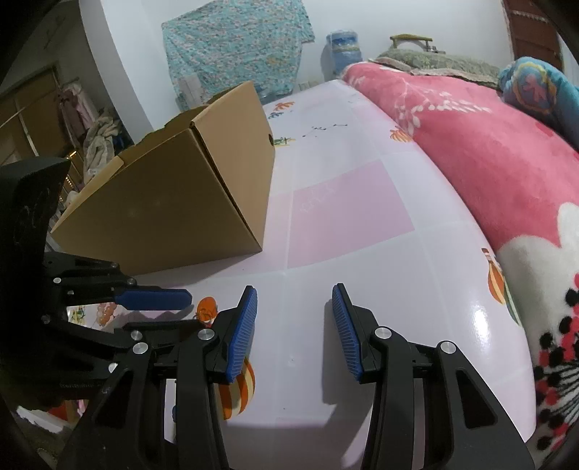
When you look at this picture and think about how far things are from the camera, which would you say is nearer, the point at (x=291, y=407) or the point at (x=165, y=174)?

the point at (x=291, y=407)

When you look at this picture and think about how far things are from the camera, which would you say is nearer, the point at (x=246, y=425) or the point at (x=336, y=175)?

the point at (x=246, y=425)

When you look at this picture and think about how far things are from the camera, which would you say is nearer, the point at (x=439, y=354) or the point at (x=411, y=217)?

the point at (x=439, y=354)

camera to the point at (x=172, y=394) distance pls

10.9 cm

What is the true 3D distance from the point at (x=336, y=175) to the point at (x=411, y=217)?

9.5 cm

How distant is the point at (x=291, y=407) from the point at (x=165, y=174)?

15.5 cm

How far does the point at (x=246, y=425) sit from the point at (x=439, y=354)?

10.8 cm

